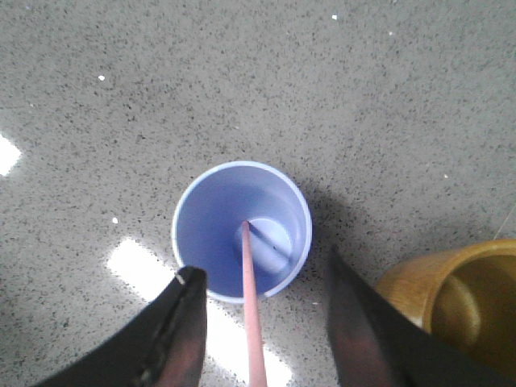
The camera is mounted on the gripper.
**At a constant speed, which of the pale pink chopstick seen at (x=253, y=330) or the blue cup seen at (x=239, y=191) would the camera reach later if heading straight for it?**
the blue cup

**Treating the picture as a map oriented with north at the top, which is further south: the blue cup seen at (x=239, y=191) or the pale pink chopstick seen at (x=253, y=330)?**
the pale pink chopstick

